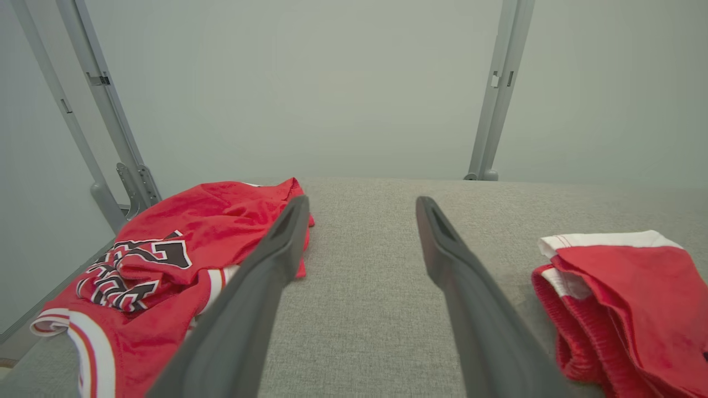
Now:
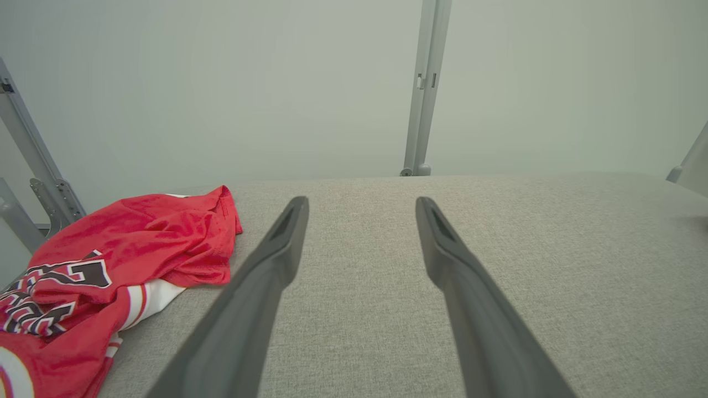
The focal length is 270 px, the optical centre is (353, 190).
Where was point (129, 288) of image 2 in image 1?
[209, 272]
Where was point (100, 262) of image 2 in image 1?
[182, 242]
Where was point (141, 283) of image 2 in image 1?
[221, 267]
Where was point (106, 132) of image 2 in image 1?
[184, 124]
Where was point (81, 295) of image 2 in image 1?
[164, 274]
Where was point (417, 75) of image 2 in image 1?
[492, 73]
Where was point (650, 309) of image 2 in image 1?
out of view
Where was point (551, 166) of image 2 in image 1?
[643, 181]
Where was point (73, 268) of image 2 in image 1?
[156, 247]
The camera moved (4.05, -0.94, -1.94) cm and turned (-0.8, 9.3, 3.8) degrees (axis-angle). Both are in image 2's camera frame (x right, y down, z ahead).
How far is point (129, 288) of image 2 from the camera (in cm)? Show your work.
In image 1: (209, 272)
Lens distortion: too large to triangulate
Estimated depth ≈ 22.4 cm
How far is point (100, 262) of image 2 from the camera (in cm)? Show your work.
In image 1: (182, 242)
Lens distortion: too large to triangulate
Estimated depth ≈ 25.9 cm
